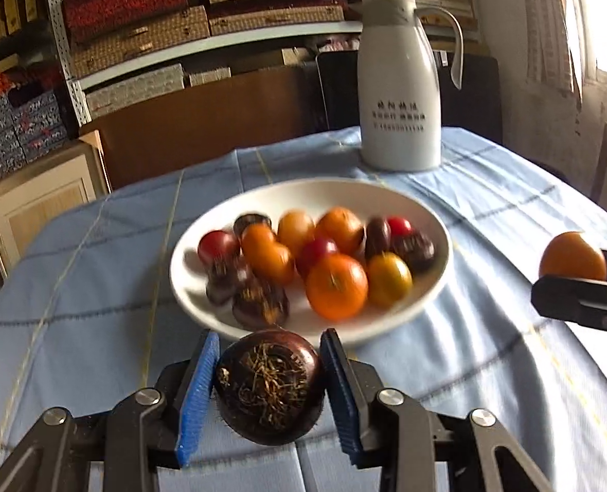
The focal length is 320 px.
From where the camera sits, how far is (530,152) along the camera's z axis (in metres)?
1.242

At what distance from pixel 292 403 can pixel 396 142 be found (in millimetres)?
448

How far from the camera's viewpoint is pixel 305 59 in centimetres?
116.9

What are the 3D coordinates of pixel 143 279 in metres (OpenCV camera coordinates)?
(-0.174, 0.036, 0.314)

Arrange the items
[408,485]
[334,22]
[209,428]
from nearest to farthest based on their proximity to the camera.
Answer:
[408,485] < [209,428] < [334,22]

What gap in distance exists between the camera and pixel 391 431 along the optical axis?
6.9cm

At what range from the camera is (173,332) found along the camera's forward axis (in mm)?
249

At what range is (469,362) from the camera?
0.641 feet

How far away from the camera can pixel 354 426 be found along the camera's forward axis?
0.071 metres

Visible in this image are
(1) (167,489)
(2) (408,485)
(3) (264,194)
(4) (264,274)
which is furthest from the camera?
(3) (264,194)

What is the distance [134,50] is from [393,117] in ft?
3.241

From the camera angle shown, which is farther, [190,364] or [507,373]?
[507,373]

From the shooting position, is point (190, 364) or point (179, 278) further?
point (179, 278)

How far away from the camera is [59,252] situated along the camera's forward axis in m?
0.386

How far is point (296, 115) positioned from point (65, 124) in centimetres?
95.3

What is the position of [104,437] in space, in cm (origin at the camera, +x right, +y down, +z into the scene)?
(-5.0, 4.9, 5.8)

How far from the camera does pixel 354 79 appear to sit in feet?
3.573

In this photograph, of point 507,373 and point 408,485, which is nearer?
point 408,485

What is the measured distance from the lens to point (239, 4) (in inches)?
36.37

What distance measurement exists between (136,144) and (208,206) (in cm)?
82.7

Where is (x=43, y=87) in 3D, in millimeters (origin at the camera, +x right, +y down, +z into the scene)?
(-1096, -724, 892)

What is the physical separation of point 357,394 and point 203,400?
4.8 centimetres

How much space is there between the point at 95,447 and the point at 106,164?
1.237 meters
